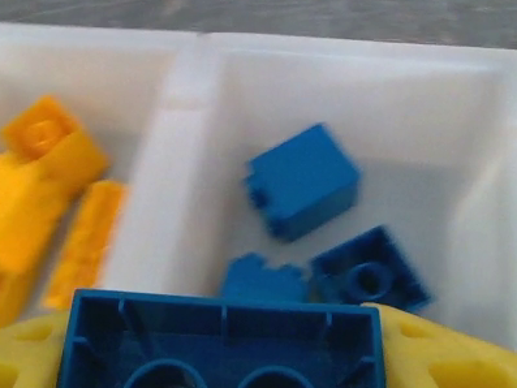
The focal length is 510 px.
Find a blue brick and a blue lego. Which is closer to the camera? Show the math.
Blue brick: pixel (250, 280), depth ≈ 19.7 cm
Blue lego: pixel (169, 378), depth ≈ 7.8 cm
Compare the depths: 7.8 < 19.7
Answer: blue lego
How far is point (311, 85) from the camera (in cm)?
20.0
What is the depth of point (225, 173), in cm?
22.3
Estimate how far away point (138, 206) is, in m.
0.172
